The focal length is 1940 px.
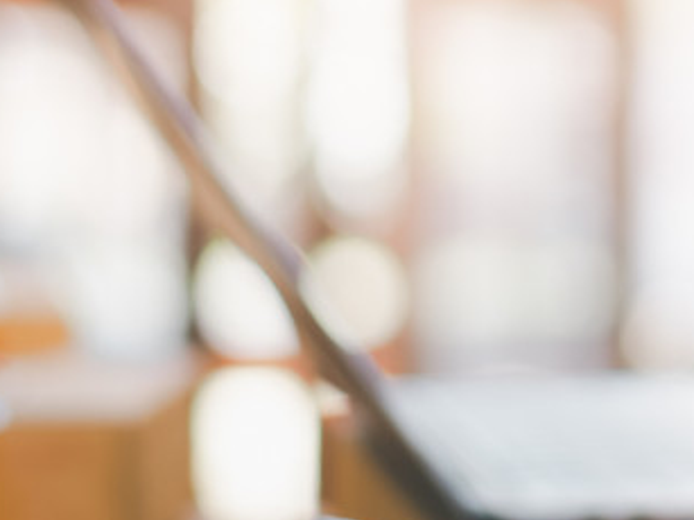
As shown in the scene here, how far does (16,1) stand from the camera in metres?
2.21

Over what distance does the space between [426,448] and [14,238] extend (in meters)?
1.55

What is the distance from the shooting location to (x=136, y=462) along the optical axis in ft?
4.10

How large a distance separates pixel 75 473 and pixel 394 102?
3.51ft

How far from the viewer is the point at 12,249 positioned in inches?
87.6

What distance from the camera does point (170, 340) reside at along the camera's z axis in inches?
88.6

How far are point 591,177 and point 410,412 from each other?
153 centimetres

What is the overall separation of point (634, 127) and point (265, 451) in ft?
1.86

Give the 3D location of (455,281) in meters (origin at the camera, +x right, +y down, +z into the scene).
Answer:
(0.13, 0.03, 2.33)

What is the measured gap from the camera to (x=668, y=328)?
230 cm

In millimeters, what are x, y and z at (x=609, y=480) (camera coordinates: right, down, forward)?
(95, 80, 703)

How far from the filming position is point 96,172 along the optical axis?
226 cm

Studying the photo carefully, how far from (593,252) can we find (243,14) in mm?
499

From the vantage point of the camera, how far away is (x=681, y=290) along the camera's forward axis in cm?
231

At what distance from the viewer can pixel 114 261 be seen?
2.25 m

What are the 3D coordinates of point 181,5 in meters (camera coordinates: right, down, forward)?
(-0.18, -0.28, 2.21)

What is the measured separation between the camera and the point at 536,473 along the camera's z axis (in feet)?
2.36
